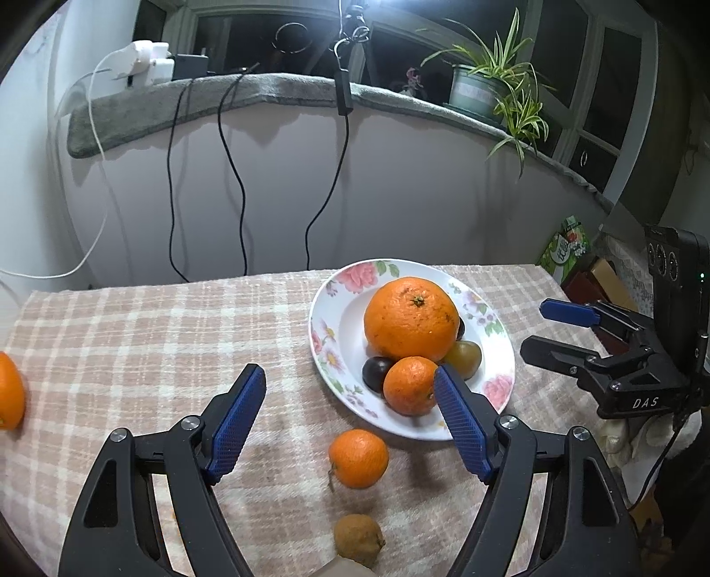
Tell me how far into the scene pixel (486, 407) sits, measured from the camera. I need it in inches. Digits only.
3.2
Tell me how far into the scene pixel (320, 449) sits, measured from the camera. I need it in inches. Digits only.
6.2
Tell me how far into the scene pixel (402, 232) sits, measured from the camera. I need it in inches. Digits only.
20.1
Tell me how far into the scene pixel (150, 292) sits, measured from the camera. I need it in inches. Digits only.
8.4
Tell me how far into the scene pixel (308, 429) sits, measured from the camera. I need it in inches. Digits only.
6.6
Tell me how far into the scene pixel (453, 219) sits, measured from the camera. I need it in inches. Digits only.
20.6
